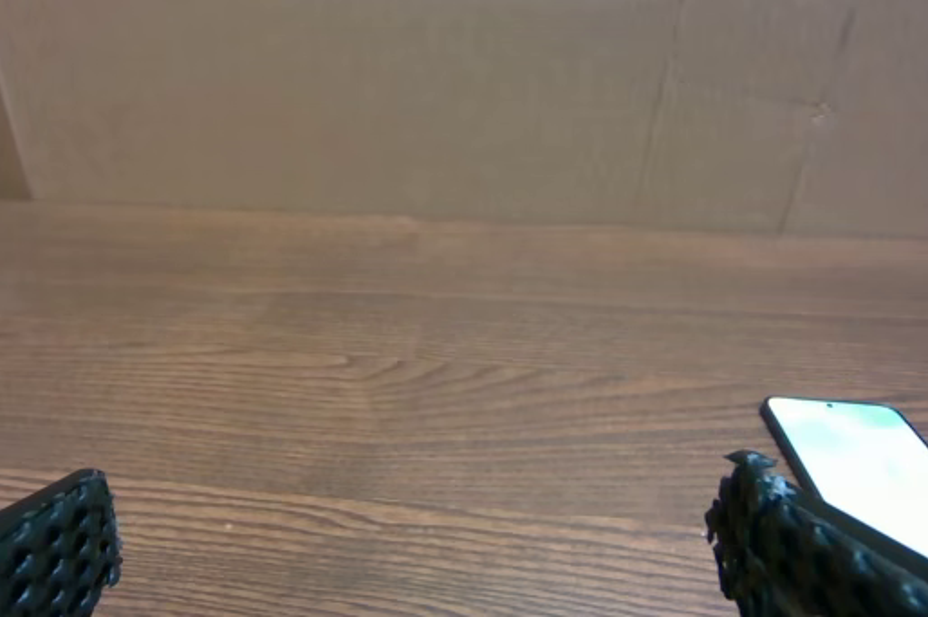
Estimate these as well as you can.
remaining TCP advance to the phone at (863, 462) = 0.17 m
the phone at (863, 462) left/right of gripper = right
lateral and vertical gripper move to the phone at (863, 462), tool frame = right by 0.25 m, then down by 0.14 m
